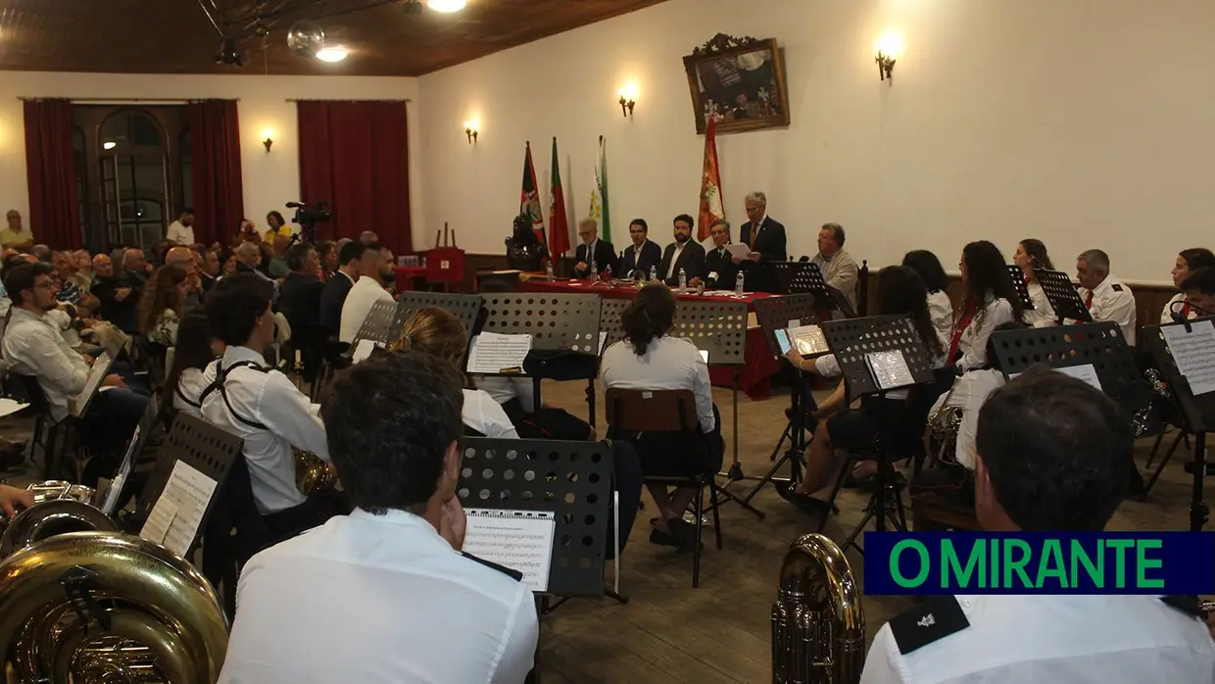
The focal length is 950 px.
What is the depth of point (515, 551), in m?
2.100
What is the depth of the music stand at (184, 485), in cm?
233.6
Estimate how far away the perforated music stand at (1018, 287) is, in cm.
541.8
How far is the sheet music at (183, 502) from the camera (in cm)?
222.5
